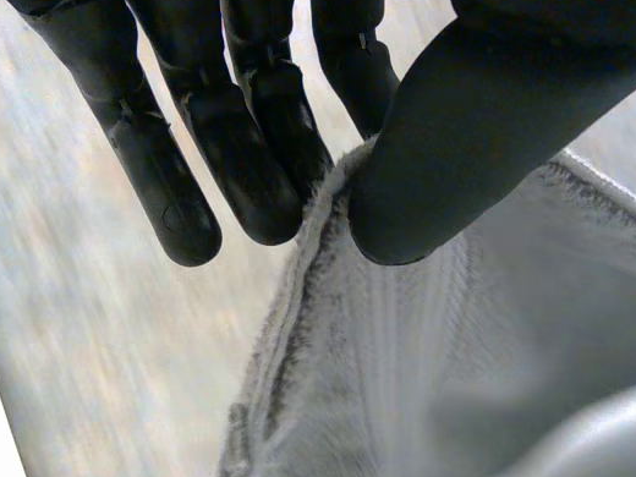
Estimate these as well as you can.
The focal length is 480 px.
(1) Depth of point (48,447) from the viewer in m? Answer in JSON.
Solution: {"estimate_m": 0.506}
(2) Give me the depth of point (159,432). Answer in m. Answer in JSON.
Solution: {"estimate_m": 0.517}
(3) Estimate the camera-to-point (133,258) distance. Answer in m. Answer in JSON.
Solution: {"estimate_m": 0.524}
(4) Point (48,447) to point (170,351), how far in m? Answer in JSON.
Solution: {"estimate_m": 0.160}
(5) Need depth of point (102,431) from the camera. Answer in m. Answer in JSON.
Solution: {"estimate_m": 0.512}
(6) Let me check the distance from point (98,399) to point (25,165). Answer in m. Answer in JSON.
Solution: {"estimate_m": 0.263}
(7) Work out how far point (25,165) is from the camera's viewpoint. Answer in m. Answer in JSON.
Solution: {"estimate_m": 0.518}
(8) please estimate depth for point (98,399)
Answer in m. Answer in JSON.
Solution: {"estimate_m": 0.513}
